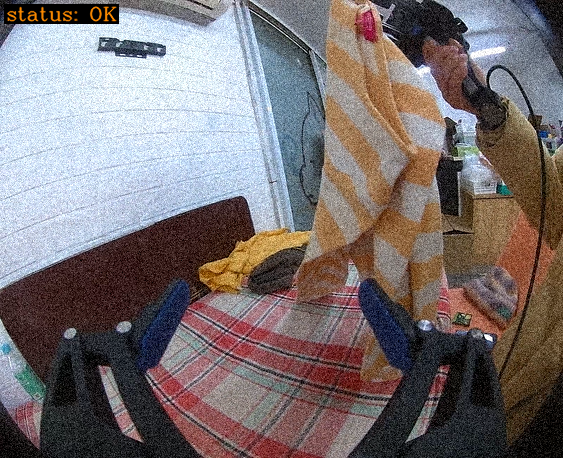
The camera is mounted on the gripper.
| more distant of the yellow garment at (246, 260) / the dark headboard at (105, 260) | The yellow garment. |
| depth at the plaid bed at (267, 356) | 348 mm. |
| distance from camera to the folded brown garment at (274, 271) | 594 mm. |
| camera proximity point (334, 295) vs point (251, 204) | Point (334, 295). |
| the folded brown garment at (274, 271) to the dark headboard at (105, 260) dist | 443 mm. |
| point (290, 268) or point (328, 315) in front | Point (328, 315). |
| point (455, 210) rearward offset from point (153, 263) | 875 mm. |
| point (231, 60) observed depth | 730 mm. |
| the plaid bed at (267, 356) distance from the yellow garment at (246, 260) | 348 mm. |
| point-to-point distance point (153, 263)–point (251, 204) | 473 mm. |
